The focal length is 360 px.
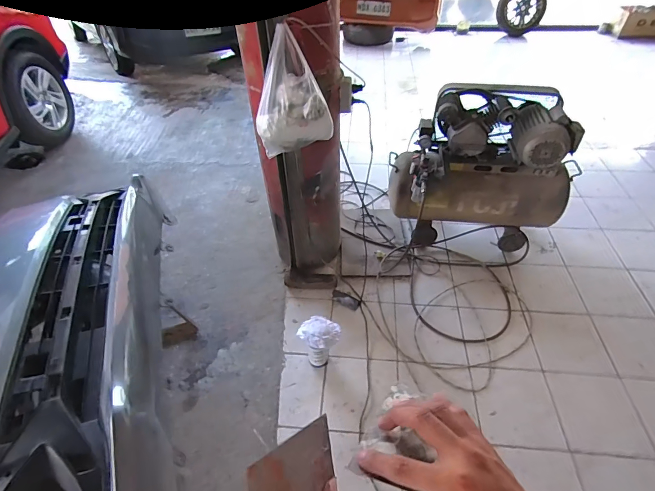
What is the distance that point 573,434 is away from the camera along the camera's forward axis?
1.402m

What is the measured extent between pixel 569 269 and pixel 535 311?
43.7 centimetres

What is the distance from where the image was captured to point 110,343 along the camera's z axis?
2.200ft

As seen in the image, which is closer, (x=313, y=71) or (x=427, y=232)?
(x=313, y=71)

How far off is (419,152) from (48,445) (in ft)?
5.914

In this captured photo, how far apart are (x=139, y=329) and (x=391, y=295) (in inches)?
52.69

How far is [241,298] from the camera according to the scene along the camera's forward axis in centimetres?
193.7

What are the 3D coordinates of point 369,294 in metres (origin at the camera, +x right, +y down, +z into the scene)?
(0.217, 0.256, 1.887)

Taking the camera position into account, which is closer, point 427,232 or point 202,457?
point 202,457

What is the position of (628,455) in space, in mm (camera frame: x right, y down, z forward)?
(1119, 779, 1350)

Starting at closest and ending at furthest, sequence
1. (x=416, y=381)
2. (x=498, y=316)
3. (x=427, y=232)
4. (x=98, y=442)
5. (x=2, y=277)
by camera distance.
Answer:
(x=98, y=442) < (x=2, y=277) < (x=416, y=381) < (x=498, y=316) < (x=427, y=232)

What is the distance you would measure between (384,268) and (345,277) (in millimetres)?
217

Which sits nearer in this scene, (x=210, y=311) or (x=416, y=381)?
(x=416, y=381)

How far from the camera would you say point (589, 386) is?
4.995ft

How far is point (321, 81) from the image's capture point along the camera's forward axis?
1.283 meters

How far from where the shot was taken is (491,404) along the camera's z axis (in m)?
1.492

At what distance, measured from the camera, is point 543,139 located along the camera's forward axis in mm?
1630

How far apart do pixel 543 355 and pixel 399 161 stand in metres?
1.167

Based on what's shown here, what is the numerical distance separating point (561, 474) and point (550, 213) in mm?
1155

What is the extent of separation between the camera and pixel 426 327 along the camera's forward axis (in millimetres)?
1745

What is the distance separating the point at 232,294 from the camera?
1.963 m

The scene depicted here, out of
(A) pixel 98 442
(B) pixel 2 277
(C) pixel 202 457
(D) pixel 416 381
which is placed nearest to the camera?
(A) pixel 98 442

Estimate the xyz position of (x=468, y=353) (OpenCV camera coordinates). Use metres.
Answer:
(0.645, 0.495, 1.659)
